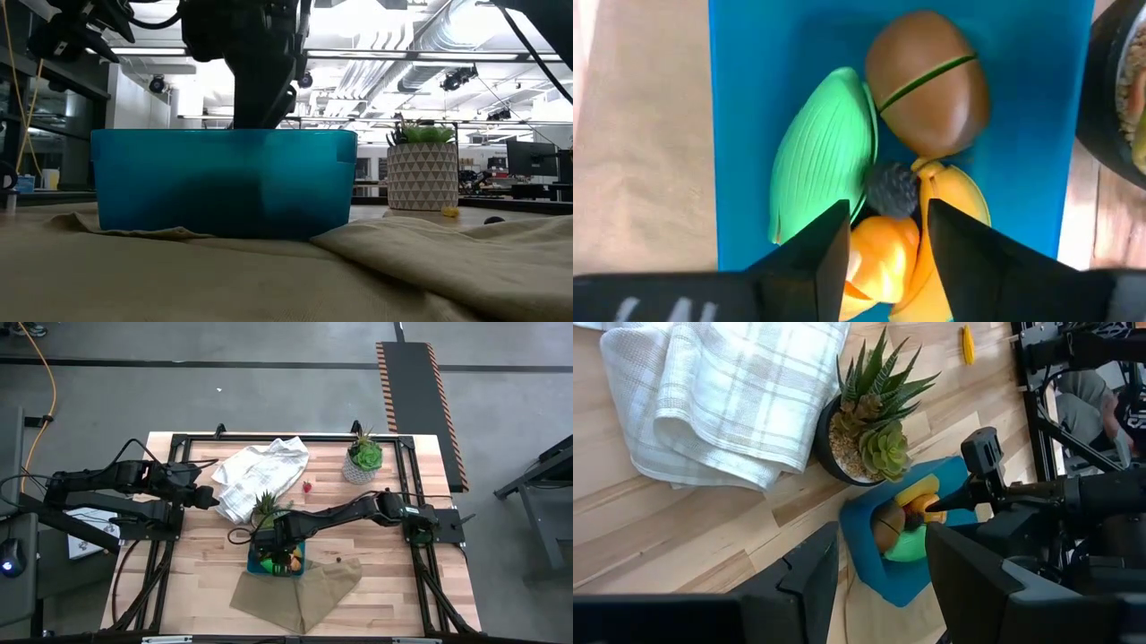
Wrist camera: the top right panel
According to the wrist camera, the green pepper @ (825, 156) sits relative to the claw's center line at 1.3 centimeters up.
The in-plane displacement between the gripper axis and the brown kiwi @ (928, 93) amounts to 1.6 centimeters to the right and 4.0 centimeters up.
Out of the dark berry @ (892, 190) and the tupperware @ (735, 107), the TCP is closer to the dark berry.
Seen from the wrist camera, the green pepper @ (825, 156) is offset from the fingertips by 2.8 centimeters to the left.
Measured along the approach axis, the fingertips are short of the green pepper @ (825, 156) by 2.4 centimeters.
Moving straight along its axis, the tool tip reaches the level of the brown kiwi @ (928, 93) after 2.7 centimeters.
